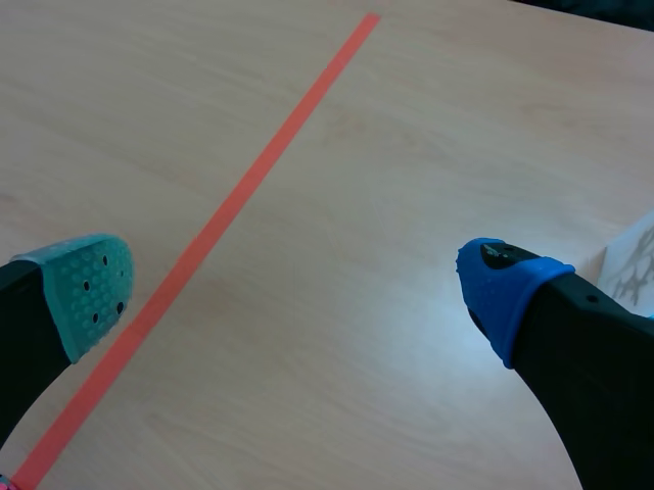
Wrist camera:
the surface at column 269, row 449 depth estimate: 29 centimetres
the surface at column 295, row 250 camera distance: 37 centimetres
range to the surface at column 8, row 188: 41 centimetres
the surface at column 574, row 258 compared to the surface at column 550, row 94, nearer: The surface at column 574, row 258
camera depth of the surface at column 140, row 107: 46 centimetres
